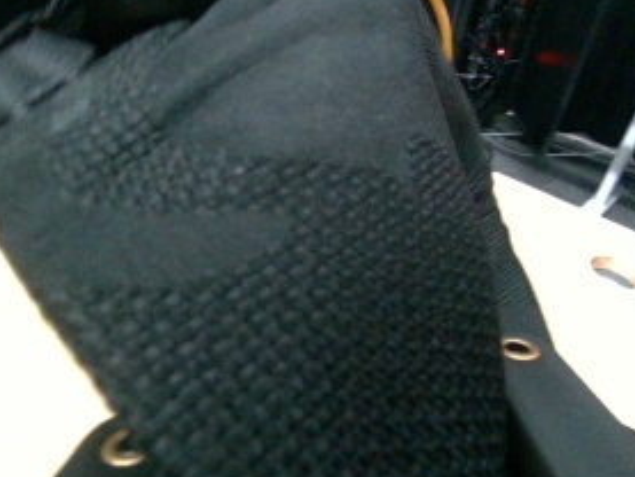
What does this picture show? A close view of black fabric with metal eyelets near its edges, over a pale surface with a dark, cluttered background.
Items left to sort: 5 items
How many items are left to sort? 5 items
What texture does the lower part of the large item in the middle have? It has a bumpy, woven-looking texture.
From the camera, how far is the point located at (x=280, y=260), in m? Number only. 0.061
